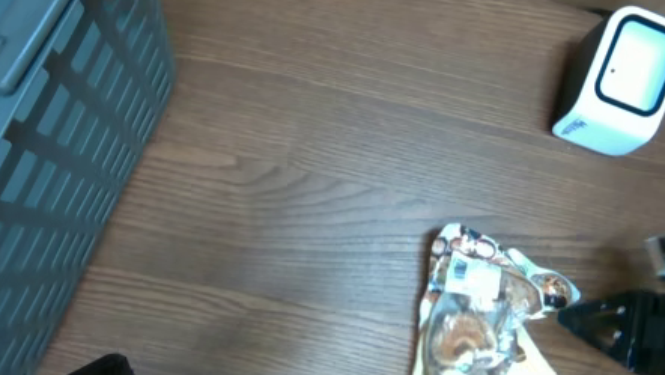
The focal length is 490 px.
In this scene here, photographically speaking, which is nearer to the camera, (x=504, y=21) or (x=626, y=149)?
(x=626, y=149)

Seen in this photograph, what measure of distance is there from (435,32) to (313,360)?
35.5cm

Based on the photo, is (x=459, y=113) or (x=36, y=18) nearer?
(x=36, y=18)

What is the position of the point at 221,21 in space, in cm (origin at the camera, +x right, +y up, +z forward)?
(-10.7, 16.2, 50.2)

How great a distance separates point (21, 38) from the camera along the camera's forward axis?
199 mm

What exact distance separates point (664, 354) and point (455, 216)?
8.53 inches

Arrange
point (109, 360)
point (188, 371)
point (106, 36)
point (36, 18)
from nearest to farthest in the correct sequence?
point (109, 360) → point (36, 18) → point (106, 36) → point (188, 371)

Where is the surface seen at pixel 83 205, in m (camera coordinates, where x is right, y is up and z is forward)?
(-0.168, -0.013, 0.352)

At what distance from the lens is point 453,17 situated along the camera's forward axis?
1.717 ft

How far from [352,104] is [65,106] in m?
0.278

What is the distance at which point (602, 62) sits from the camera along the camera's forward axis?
44.5 cm

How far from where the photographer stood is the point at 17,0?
0.205 meters

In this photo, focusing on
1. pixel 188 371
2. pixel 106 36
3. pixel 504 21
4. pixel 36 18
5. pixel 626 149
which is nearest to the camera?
pixel 36 18

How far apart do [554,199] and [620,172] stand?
0.288 ft

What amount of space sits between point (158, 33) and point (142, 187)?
6.22 inches

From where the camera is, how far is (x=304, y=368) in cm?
44.8

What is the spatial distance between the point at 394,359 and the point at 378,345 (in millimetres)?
21

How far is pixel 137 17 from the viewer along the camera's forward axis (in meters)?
0.320

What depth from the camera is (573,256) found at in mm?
485

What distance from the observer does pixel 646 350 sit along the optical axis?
0.362m

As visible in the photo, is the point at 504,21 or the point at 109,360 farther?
the point at 504,21

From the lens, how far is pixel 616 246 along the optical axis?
49.0cm

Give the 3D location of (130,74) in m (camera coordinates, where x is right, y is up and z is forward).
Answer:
(-0.132, 0.074, 0.341)
